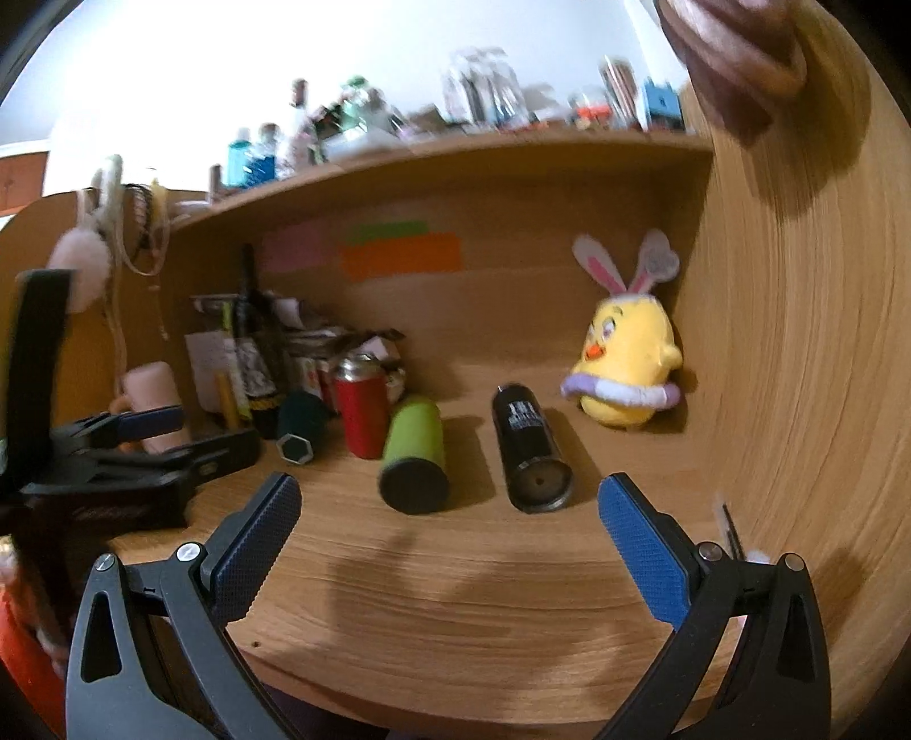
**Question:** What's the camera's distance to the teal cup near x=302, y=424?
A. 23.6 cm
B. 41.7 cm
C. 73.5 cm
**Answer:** B

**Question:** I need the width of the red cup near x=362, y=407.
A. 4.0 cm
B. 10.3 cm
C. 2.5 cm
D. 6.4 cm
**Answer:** D

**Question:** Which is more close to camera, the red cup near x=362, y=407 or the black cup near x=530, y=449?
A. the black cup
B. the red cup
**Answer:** A

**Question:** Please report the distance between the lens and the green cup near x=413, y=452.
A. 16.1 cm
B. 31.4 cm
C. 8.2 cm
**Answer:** B

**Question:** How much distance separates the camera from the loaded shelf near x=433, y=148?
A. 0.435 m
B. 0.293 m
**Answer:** B

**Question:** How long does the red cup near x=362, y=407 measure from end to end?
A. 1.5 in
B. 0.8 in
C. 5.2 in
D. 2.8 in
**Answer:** C

